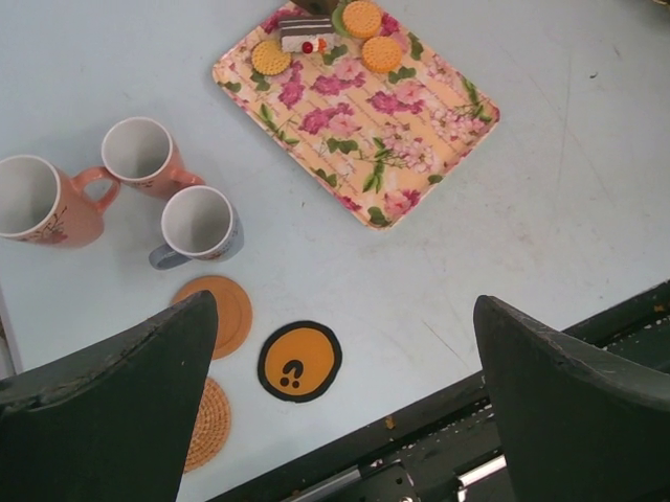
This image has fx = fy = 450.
The range from the camera to the spot at (456, 222) is 51 centimeters.
The range from the camera to the spot at (452, 207) is 51 centimeters.
The range from the camera to the spot at (16, 49) is 58 centimeters.
The range from the camera to the spot at (585, 254) is 49 centimeters.
